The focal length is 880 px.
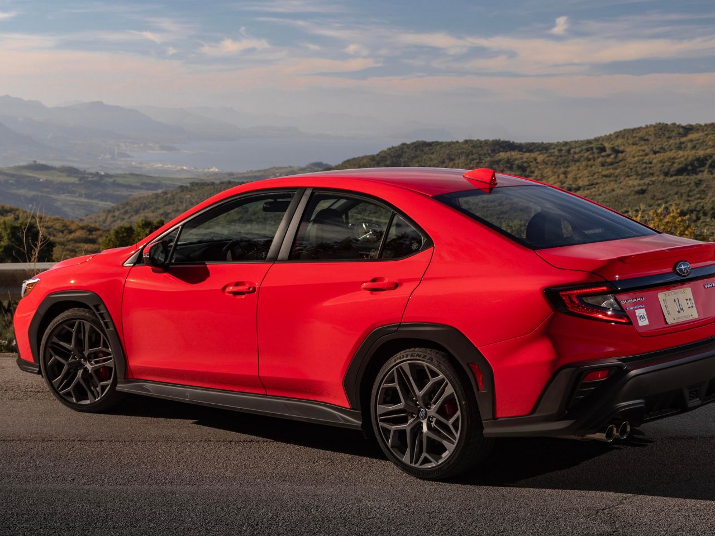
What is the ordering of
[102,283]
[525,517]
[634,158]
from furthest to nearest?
[634,158] → [102,283] → [525,517]

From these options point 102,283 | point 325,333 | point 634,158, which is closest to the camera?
point 325,333

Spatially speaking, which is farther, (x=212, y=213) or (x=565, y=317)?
(x=212, y=213)

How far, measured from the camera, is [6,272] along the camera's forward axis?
8750 millimetres

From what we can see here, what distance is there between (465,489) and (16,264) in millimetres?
6311

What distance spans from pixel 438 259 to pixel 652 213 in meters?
31.0

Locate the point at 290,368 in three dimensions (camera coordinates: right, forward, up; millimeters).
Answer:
(-347, 4581, -524)

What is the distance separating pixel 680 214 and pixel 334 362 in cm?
3684

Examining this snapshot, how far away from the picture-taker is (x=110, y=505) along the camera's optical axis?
395 centimetres

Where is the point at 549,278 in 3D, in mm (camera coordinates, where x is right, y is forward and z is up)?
(826, 3772, -47)

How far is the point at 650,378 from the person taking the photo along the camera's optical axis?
3.80 metres

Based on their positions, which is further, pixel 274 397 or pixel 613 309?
pixel 274 397

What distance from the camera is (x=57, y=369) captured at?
18.8ft

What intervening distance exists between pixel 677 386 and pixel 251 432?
2493 millimetres

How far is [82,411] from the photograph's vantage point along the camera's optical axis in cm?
565

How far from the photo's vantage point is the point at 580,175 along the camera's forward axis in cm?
4923

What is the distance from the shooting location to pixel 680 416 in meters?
5.49

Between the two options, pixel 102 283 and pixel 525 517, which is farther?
pixel 102 283

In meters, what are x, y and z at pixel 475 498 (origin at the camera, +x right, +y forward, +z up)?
(0.53, 3.99, -1.04)

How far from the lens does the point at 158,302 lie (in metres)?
5.14

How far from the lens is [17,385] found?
6.50 m

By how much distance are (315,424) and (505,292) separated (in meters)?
1.99

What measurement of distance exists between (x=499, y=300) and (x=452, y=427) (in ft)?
2.22
